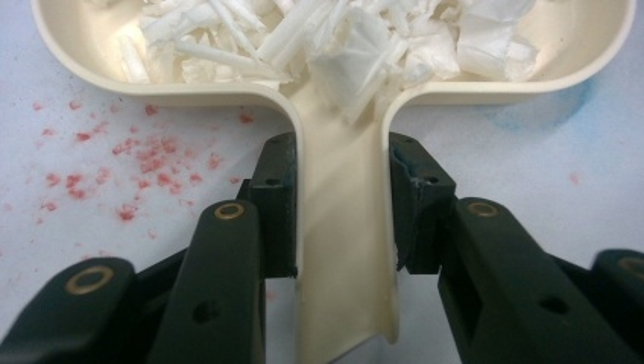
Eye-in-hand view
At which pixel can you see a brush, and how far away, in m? I can't answer that: there isn't a brush in the photo.
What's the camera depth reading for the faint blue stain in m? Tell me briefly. Roughly 0.113 m from the viewpoint.
